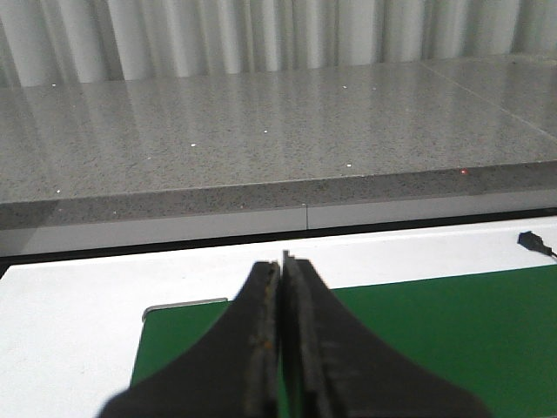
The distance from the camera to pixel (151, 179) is 58.5 cm.
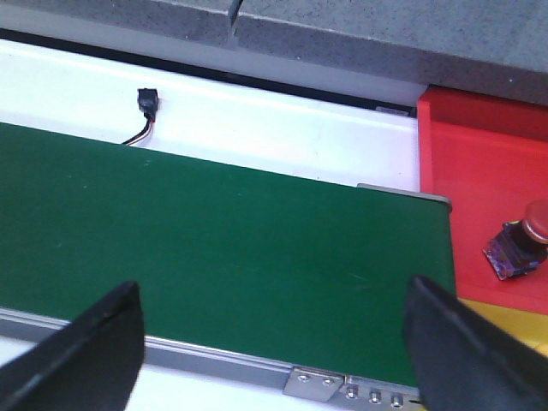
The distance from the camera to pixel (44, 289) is 27.9 cm.
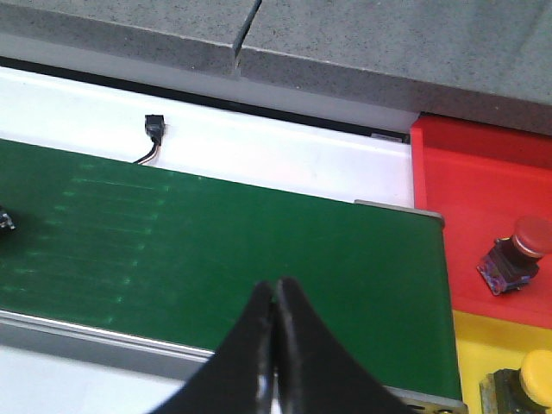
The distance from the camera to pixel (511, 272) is 37.7 cm.
